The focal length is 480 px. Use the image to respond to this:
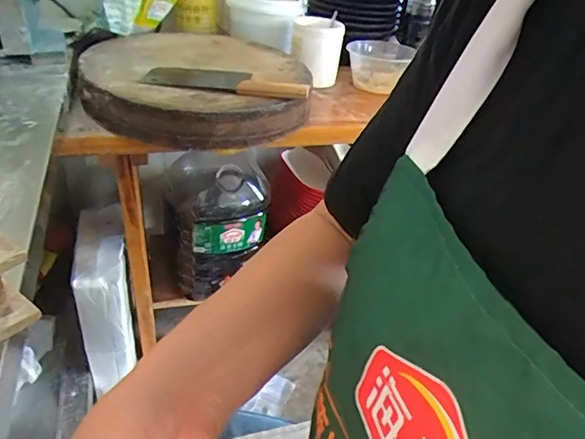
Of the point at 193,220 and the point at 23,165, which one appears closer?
the point at 23,165

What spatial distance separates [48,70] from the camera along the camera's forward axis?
0.83 metres

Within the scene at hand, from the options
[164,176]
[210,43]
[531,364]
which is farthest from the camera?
[164,176]

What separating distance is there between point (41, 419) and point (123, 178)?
467 millimetres

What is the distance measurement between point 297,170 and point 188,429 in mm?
1178

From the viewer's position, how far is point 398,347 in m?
0.20

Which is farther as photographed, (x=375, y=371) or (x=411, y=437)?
(x=375, y=371)

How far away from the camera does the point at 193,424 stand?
0.752 ft

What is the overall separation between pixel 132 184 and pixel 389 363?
2.736 ft

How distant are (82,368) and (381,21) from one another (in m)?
1.08

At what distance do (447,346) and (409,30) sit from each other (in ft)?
3.87

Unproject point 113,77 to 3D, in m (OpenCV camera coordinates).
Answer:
(-0.303, -0.241, 0.817)

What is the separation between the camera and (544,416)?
14.5cm

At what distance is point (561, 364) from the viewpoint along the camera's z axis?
0.466ft

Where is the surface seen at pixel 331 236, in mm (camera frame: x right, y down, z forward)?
(30, 13, 376)

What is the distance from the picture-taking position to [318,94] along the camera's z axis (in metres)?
1.11

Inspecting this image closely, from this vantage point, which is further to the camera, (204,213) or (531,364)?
(204,213)

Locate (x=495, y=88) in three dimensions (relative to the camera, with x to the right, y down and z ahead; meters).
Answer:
(0.089, -0.057, 0.212)

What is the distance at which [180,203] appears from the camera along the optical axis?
1.15 metres

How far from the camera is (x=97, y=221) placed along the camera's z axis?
102.9 centimetres

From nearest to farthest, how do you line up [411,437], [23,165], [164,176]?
1. [411,437]
2. [23,165]
3. [164,176]

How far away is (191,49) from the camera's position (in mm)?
1023

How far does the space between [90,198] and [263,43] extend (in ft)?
2.19
